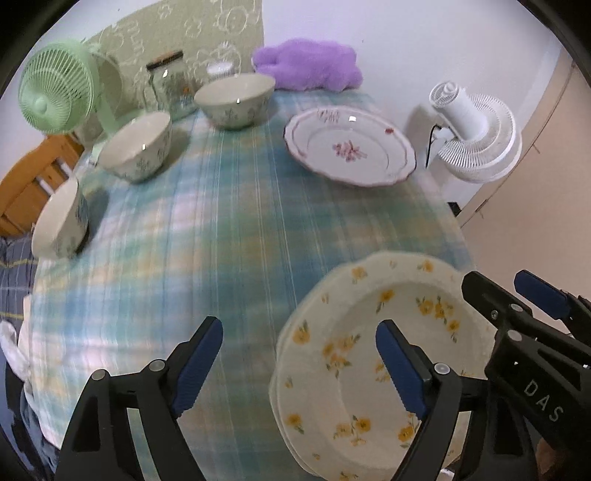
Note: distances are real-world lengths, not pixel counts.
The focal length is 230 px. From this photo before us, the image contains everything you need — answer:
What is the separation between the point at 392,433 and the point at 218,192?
317mm

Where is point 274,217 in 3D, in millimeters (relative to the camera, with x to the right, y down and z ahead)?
(-26, -44, 243)

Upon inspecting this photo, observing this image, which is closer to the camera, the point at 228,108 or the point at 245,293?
the point at 245,293

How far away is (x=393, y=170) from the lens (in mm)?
255

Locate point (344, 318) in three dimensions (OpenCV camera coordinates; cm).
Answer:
(3.4, 4.4, 15.9)

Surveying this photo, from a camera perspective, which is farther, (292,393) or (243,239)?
(243,239)

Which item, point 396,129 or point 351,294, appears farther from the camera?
point 396,129

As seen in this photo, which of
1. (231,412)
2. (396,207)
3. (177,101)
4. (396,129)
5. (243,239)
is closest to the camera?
(231,412)

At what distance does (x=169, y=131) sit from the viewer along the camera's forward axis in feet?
0.770

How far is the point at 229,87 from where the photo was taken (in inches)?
11.42

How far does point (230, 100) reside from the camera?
0.301 metres

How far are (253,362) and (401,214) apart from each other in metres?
0.228

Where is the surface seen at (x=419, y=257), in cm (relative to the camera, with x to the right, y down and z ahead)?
(10.6, -0.1, 17.8)

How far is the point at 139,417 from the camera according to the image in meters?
0.147

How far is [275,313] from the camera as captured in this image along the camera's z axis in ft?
0.656

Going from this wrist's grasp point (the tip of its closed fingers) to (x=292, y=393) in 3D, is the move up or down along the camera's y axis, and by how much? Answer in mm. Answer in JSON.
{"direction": "down", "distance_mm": 57}

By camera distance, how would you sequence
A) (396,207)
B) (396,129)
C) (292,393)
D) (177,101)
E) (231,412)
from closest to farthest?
1. (292,393)
2. (231,412)
3. (396,207)
4. (396,129)
5. (177,101)

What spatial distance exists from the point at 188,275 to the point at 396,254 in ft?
0.655

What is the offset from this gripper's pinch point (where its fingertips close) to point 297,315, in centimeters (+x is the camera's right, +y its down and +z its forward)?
(0.0, 0.7, 3.1)

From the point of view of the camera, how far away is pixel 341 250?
22.7 centimetres

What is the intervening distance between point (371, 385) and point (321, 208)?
0.616 feet

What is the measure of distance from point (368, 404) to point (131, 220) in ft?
1.131

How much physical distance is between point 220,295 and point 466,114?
609mm

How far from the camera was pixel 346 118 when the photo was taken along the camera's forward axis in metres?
0.299

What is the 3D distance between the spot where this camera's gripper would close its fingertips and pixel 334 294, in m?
0.043

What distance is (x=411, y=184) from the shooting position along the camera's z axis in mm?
270

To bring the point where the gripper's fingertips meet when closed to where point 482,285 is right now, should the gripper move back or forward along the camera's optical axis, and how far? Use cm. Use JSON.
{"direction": "back", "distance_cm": 3.6}
